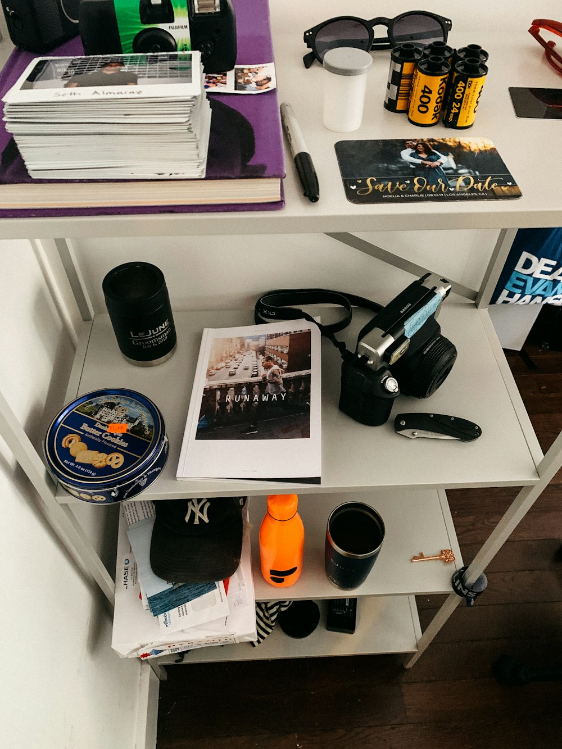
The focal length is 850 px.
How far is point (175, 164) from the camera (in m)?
0.66
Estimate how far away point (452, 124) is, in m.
0.75
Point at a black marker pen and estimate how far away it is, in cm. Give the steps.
Position in the image: (300, 153)
Edges: (283, 101), (316, 201)
Size in pixels = √((316 - 283)² + (201 - 101)²) = 105 px
Actual size ≈ 8.7 cm
Distance = focal length · actual size / size in pixels = 850 · 8.7 / 105 = 70.4 cm
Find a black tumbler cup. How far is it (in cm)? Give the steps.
Position in the image: (140, 313)
Edges: (127, 263), (154, 366)
Size in pixels = √((154 - 127)² + (366 - 263)²) = 106 px
Actual size ≈ 12.1 cm
Distance = focal length · actual size / size in pixels = 850 · 12.1 / 106 = 97.0 cm
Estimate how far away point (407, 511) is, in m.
1.17
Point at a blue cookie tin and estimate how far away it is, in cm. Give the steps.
Position in the image: (107, 445)
Edges: (49, 467), (164, 426)
Size in pixels = √((164 - 49)² + (467 - 426)²) = 122 px
Actual size ≈ 12.7 cm
Distance = focal length · actual size / size in pixels = 850 · 12.7 / 122 = 88.5 cm
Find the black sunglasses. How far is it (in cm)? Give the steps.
Position in the image: (366, 33)
Edges: (304, 42), (451, 24)
Size in pixels = √((451 - 304)² + (42 - 24)²) = 148 px
Actual size ≈ 14.0 cm
Distance = focal length · actual size / size in pixels = 850 · 14.0 / 148 = 80.4 cm
